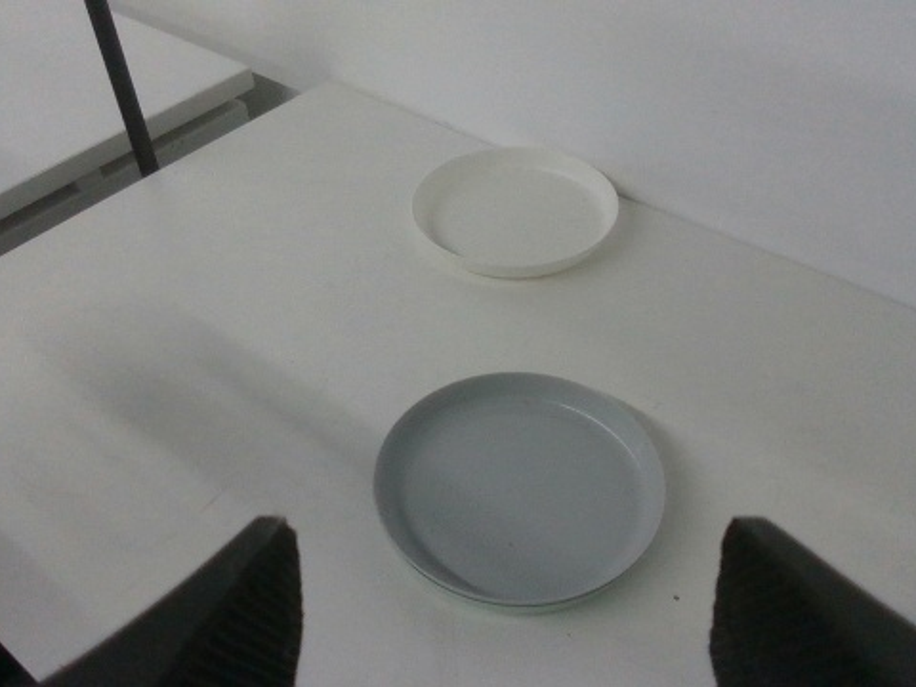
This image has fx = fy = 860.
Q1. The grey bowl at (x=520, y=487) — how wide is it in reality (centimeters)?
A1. 18.3

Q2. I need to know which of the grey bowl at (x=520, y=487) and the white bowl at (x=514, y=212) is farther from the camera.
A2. white bowl

